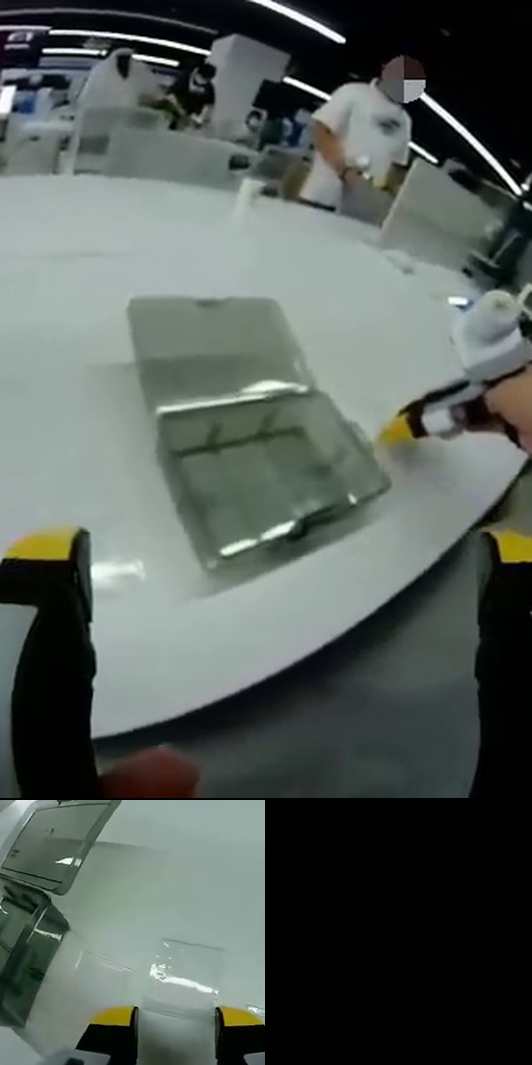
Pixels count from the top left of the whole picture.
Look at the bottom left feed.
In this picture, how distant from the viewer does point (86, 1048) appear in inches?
2.70

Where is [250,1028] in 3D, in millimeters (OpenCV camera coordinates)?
(53, 47, 67)

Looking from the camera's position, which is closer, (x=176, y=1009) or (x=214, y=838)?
(x=176, y=1009)

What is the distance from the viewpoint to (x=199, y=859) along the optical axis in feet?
0.593

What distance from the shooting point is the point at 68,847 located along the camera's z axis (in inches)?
6.19

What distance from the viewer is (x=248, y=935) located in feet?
0.438

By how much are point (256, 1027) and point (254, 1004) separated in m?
0.054

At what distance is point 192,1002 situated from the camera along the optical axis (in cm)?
12.2

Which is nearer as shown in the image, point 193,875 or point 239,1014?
point 239,1014

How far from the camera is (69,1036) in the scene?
0.419ft

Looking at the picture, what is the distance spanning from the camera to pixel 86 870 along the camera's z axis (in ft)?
0.669

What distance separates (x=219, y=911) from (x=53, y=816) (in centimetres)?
21.7

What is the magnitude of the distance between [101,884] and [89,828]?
0.194ft

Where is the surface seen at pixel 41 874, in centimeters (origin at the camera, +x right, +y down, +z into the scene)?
(-9.0, -5.3, 15.9)

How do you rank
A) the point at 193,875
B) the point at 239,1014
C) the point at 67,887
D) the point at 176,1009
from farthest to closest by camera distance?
the point at 193,875 > the point at 67,887 > the point at 176,1009 > the point at 239,1014

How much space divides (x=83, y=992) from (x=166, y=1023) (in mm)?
69

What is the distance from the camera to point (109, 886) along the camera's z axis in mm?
185
